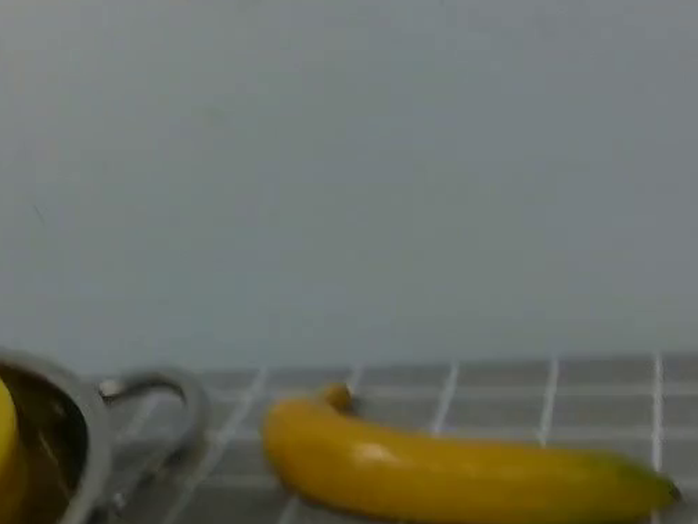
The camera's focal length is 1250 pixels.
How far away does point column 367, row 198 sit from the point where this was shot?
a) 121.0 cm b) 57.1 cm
b
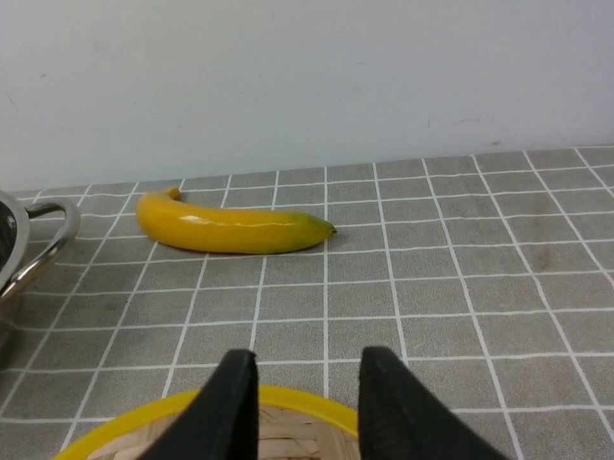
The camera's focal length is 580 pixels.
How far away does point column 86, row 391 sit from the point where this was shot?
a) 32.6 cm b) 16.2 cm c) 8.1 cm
a
